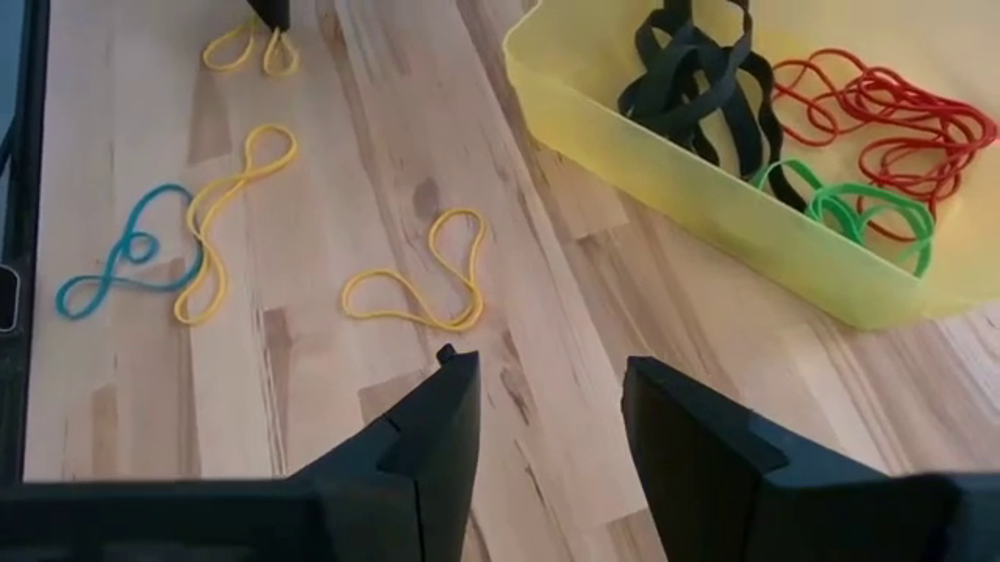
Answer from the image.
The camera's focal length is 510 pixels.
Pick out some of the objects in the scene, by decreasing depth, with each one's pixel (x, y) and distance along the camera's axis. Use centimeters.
1. yellow plastic bin: [569, 63], 34.7 cm
2. blue rubber band: [136, 247], 32.2 cm
3. black rubber band: [688, 77], 31.5 cm
4. red rubber band: [957, 131], 30.3 cm
5. green rubber band: [825, 200], 27.9 cm

